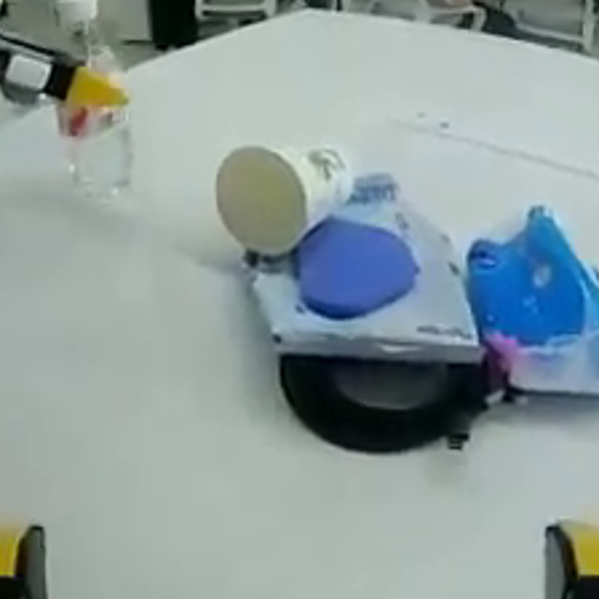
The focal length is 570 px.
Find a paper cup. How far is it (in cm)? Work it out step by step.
Position in the image: (276, 193)
Edges: (286, 148), (286, 252)
Size in pixels = 252 - 148 = 104 px
Physical size ≈ 6.6 cm
Distance from the camera = focal length * physical size / size in pixels = 570 * 6.6 / 104 = 36.2 cm
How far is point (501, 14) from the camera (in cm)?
237.8
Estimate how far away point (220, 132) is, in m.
0.59
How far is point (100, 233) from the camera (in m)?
0.43
